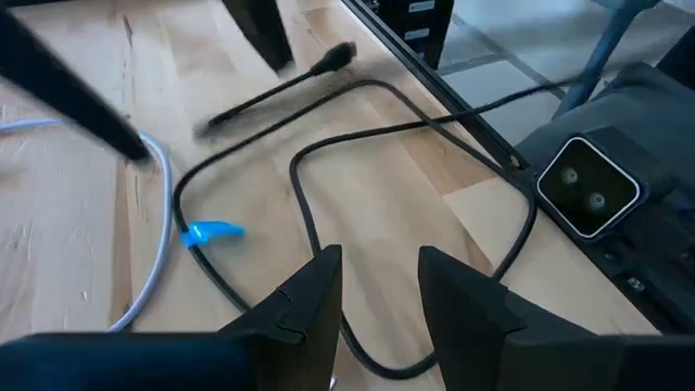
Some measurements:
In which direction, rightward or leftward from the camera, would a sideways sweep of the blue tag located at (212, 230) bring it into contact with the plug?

rightward

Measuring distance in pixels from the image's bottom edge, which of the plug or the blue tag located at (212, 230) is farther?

the plug

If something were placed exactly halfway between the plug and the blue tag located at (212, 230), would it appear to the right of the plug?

no

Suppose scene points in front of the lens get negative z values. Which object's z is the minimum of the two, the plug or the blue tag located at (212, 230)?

the plug

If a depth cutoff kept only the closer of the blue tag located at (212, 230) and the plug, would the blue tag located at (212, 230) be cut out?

no

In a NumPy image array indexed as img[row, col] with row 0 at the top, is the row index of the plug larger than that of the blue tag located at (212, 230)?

no

